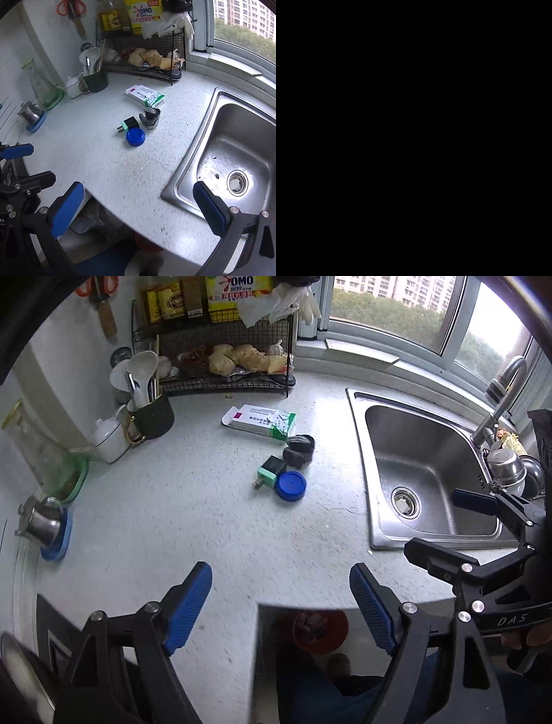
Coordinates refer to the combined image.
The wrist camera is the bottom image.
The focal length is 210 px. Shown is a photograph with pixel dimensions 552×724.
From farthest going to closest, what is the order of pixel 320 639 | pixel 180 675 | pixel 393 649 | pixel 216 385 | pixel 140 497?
pixel 320 639 → pixel 216 385 → pixel 140 497 → pixel 180 675 → pixel 393 649

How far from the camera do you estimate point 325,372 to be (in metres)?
0.504

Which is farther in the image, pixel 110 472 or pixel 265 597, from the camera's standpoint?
pixel 110 472

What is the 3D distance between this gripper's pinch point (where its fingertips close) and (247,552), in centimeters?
16.4

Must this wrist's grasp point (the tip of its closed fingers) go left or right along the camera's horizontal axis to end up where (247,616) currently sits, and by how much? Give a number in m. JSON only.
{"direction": "left", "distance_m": 0.041}

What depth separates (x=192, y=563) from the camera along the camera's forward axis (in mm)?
277

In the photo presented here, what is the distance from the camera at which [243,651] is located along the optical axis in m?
0.225

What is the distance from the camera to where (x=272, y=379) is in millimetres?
411

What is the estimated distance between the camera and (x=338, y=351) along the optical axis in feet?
1.446

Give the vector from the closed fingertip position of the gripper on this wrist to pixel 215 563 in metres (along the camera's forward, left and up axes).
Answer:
(0.148, 0.088, -0.041)

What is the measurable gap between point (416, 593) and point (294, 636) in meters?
0.652

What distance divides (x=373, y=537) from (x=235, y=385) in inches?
16.65

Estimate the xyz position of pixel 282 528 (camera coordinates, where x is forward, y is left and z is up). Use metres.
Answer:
(0.303, -0.004, -0.029)

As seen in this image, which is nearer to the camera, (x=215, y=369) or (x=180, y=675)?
(x=180, y=675)

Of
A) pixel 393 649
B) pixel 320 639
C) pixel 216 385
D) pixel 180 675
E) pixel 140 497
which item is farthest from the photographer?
pixel 320 639

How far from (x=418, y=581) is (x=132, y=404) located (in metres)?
0.596

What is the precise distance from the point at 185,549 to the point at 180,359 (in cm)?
47.5

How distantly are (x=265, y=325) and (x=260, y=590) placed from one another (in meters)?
0.557

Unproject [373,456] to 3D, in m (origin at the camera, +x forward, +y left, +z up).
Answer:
(0.366, -0.177, 0.095)

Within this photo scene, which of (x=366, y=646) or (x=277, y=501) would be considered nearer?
(x=277, y=501)

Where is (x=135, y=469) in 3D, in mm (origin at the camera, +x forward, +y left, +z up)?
(353, 286, 75)

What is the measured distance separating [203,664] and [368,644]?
3.067 feet

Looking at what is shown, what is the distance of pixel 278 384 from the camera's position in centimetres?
41.8

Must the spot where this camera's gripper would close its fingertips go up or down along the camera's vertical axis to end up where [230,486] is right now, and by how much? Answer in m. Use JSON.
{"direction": "up", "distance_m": 0.068}

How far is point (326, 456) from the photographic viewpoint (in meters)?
0.365

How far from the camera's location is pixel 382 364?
450mm

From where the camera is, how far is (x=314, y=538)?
0.973ft
